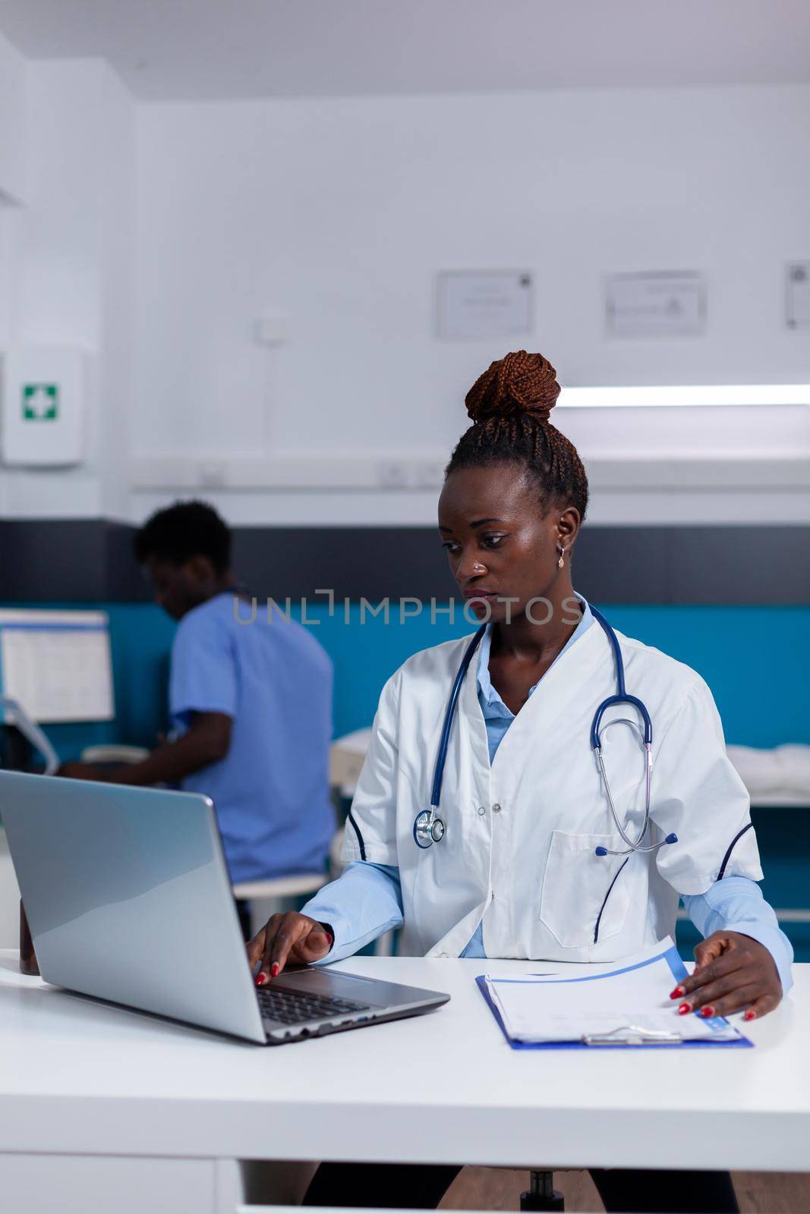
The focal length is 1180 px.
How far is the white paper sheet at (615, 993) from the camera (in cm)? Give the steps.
Edge pixels: (498, 1026), (731, 1021)
True span ≈ 19.4 cm
Span in the image = √((731 − 498)² + (1026 − 1021)²) = 233 px
Distance = focal length × true span ÷ span in the image = 1180 × 19.4 ÷ 233 = 98.2 cm
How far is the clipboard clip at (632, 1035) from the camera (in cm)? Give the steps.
Edge pixels: (582, 1037), (681, 1035)
True span ≈ 7.5 cm
Span in the image = √((681 − 582)² + (1037 − 1035)²) = 99 px
Distance = focal length × true span ÷ span in the image = 1180 × 7.5 ÷ 99 = 89.4 cm
